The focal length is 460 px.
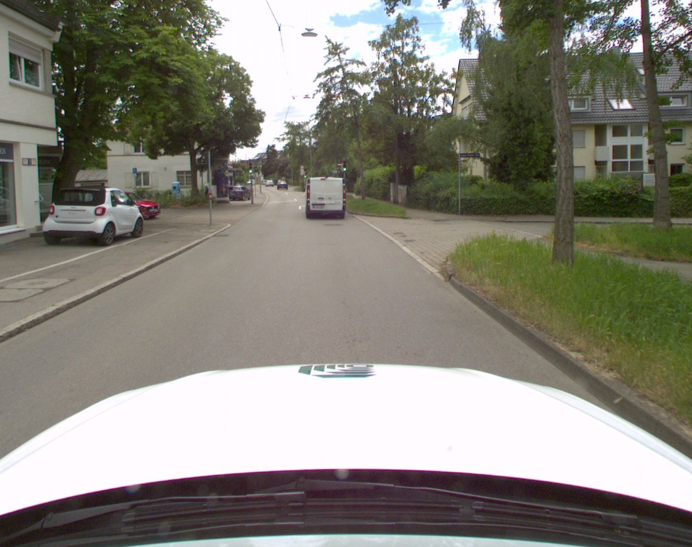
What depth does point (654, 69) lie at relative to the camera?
1054 centimetres

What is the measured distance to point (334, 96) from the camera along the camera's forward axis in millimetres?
27048

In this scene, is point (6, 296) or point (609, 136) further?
point (609, 136)

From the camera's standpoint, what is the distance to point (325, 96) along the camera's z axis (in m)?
26.9

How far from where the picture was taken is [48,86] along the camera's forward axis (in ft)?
44.4

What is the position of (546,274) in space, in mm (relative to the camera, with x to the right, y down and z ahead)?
(2332, -22, 5544)

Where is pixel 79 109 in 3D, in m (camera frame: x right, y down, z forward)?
(-10.57, -6.33, 17.04)

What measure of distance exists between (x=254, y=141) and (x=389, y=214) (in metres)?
13.8

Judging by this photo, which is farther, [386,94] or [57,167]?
[386,94]

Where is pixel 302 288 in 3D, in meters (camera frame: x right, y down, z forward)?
(-0.65, 0.20, 7.03)

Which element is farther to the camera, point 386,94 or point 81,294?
point 386,94

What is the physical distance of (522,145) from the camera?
1991 cm

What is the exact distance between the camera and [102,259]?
9.92 meters

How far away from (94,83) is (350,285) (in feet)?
49.0

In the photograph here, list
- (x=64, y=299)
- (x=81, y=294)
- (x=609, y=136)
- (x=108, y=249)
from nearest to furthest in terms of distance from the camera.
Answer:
(x=64, y=299), (x=81, y=294), (x=108, y=249), (x=609, y=136)

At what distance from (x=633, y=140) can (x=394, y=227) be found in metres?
27.9

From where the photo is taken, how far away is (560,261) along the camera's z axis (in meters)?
6.21

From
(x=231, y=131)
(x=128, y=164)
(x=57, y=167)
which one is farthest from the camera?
(x=128, y=164)

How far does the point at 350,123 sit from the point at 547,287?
2113 cm

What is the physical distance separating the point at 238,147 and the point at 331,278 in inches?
1062

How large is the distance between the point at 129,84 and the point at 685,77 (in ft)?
53.9

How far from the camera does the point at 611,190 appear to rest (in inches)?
766

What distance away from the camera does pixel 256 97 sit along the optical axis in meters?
30.8
